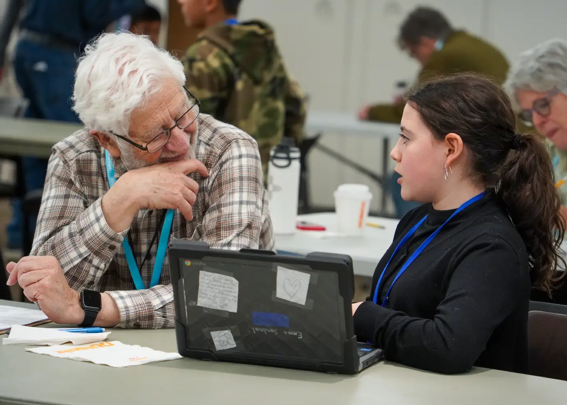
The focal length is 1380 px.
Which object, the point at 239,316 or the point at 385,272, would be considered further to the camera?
the point at 385,272

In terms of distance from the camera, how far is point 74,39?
28.1 ft

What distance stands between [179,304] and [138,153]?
88cm

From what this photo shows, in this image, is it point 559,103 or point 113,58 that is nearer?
point 113,58

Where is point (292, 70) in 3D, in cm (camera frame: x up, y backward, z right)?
(119, -1248, 8)

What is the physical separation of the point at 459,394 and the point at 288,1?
10313mm

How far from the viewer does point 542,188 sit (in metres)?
2.67

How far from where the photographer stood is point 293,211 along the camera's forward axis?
4.49m

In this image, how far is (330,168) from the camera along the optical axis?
12.7 metres

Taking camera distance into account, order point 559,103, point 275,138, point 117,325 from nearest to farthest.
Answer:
point 117,325 → point 559,103 → point 275,138

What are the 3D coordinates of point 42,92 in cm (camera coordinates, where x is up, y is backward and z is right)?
(69, -860, -150)

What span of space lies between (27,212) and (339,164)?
6136 millimetres

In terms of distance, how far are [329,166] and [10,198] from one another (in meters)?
5.55

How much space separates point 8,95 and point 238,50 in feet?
25.9

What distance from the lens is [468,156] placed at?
8.79ft

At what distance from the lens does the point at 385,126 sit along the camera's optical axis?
988 cm

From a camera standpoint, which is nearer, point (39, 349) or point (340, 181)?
point (39, 349)

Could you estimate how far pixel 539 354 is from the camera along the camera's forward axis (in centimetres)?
292

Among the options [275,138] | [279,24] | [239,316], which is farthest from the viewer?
[279,24]

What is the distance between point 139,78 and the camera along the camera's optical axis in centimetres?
302

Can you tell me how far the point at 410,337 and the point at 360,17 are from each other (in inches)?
385

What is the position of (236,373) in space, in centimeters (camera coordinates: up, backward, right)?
(-29, -233, -8)

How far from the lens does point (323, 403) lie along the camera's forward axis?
6.80ft
